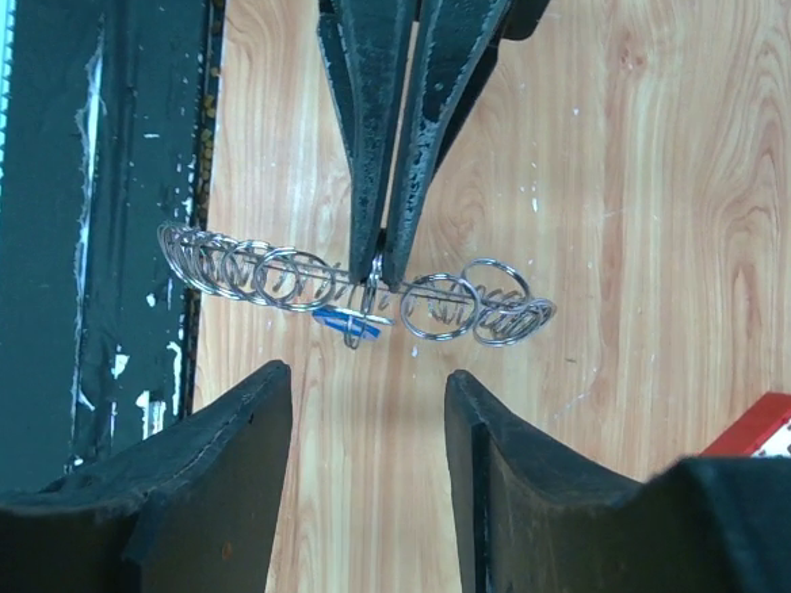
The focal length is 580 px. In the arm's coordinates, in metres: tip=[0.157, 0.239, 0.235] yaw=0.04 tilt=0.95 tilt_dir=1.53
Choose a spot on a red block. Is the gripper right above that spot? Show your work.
Red block: pixel (780, 428)
Going straight down, the gripper lands at: (344, 361)
Gap right in the image ~ 0.267 m
Gap up in the image ~ -0.043 m
Image right, in the arm's axes = (cos(yaw), sin(yaw)) = (cos(0.04), sin(0.04)) = (0.999, 0.040)
Image up, in the arm's axes = (-sin(yaw), cos(yaw)) = (-0.040, 0.999)
Move = gap right * image right + gap up * image up = 0.267 * (0.999, 0.040) + (-0.043) * (-0.040, 0.999) = (0.268, -0.032) m
Goal = tip + move = (0.157, 0.239) + (0.268, -0.032) = (0.425, 0.207) m
Distance to move = sqrt(0.268**2 + (-0.032)**2) = 0.270 m
Lined up (within 0.02 m)? 0.270 >= 0.02, so no
